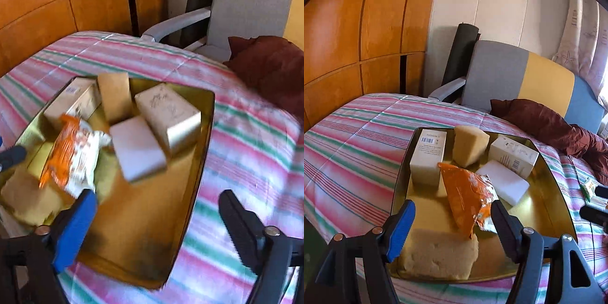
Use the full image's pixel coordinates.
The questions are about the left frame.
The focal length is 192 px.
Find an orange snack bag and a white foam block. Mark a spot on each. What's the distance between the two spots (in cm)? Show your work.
Orange snack bag: at (74, 160), depth ≈ 21.5 cm
White foam block: at (138, 150), depth ≈ 25.4 cm
Gap across the image ≈ 7.5 cm
Depth gap = 25.4 - 21.5 = 3.9 cm
Total distance = √(gap across the image² + depth gap²) = √(7.5² + 3.9²) = 8.5 cm
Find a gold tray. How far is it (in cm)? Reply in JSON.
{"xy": [144, 235], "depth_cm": 21.0}
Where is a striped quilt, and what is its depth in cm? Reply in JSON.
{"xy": [250, 145], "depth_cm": 27.3}
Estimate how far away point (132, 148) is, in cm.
25.8
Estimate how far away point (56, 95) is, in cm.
31.3
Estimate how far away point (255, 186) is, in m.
0.233
